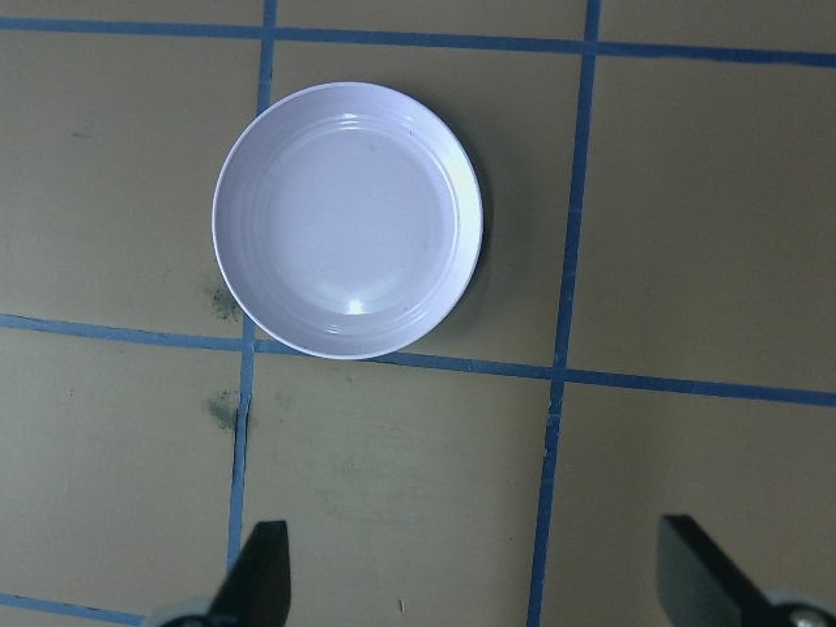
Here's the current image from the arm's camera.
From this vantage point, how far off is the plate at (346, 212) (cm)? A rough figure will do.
46 cm

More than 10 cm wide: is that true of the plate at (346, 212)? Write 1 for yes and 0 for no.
1

